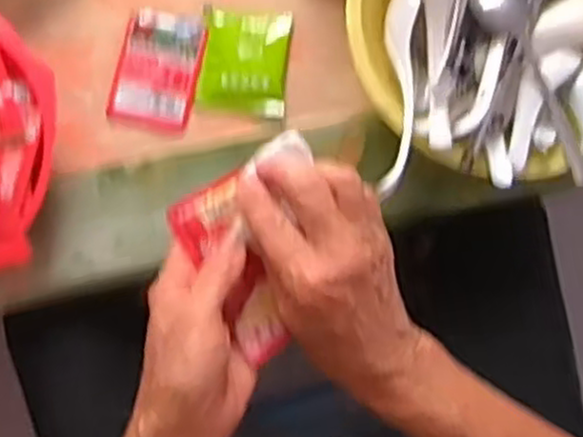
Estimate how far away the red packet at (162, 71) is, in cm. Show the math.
Edge pixels: (172, 12), (144, 129)
True span ~ 10.4 cm
Span in pixels = sqrt((172 - 144)**2 + (129 - 12)**2) = 120 px
Focal length ~ 760 px
Depth = focal length * true span / span in pixels = 760 * 10.4 / 120 = 65.9 cm
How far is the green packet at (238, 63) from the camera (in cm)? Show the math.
Edge pixels: (249, 12), (239, 114)
True span ~ 8.8 cm
Span in pixels = sqrt((249 - 239)**2 + (114 - 12)**2) = 102 px
Depth = focal length * true span / span in pixels = 760 * 8.8 / 102 = 65.6 cm
